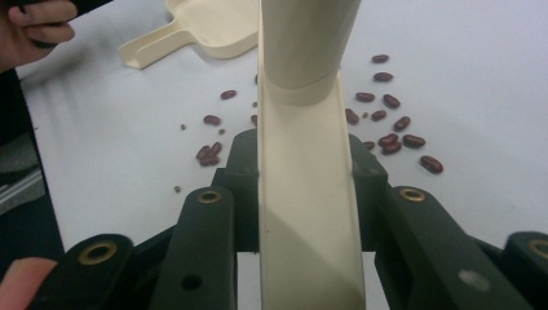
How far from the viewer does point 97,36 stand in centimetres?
39.6

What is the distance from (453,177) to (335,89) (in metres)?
0.153

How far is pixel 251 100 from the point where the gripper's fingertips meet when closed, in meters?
0.174

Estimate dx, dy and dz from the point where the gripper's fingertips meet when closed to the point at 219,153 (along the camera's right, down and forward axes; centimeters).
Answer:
(-5.6, -0.8, 13.1)

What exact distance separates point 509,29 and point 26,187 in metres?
1.525

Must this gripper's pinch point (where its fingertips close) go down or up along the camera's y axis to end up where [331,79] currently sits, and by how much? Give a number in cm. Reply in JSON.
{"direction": "up", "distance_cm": 3.0}

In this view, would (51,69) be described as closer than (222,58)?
No

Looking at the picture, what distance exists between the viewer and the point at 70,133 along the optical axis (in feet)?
0.960

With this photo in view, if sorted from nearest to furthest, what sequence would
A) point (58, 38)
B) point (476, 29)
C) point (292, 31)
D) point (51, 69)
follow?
point (292, 31), point (476, 29), point (58, 38), point (51, 69)

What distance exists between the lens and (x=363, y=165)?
0.272 ft

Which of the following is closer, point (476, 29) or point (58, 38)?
point (476, 29)

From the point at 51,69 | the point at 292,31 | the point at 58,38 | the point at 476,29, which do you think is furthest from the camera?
the point at 51,69

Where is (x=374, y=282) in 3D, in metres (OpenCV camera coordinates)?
(0.060, 0.077, 0.168)

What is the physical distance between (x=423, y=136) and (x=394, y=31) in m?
0.136

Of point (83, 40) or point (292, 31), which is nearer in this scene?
point (292, 31)

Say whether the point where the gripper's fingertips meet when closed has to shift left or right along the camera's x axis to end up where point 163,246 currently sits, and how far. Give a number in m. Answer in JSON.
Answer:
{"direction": "left", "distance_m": 0.036}

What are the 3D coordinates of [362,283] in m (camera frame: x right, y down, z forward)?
(0.022, 0.032, 0.070)

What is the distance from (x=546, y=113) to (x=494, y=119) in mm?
35

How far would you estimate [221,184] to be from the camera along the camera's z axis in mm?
86

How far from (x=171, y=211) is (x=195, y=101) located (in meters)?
0.118

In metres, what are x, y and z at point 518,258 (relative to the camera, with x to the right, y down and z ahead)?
(0.050, 0.021, 0.057)

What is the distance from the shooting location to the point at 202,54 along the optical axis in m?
0.328

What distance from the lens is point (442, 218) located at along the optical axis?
6.4cm

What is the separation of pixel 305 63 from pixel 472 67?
0.244 m

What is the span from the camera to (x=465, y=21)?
11.07 inches

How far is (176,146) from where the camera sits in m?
0.257

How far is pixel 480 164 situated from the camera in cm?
19.8
